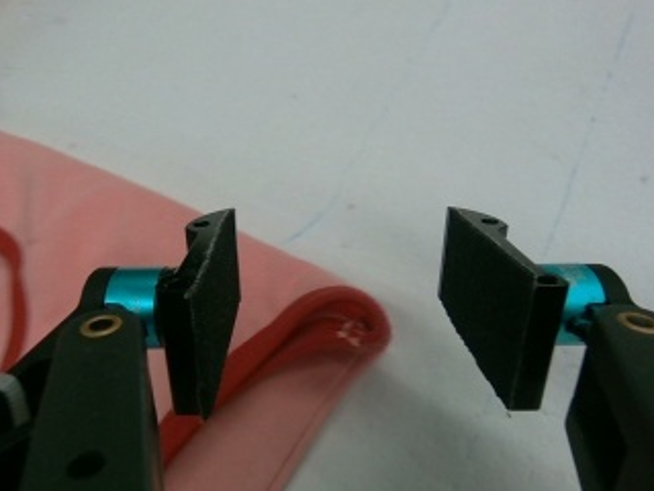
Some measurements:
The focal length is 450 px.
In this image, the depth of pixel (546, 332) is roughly 75mm.
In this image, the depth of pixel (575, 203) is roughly 140mm.
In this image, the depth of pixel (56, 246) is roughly 183mm.
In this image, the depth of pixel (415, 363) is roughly 127mm.
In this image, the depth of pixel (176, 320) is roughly 71mm.
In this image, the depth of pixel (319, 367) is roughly 132mm.
